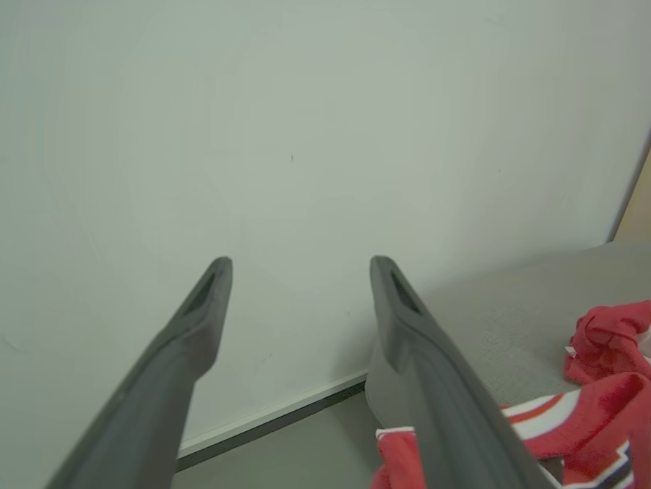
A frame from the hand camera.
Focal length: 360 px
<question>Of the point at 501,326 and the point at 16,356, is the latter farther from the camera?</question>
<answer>Nope</answer>
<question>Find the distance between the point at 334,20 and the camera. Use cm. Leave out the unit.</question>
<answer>47.7</answer>
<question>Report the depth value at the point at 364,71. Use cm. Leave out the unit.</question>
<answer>54.3</answer>
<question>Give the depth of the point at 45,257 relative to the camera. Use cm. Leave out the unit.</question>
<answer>39.3</answer>
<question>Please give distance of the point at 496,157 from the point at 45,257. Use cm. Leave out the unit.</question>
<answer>88.9</answer>
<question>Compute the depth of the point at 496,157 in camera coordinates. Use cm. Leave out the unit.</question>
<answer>84.8</answer>
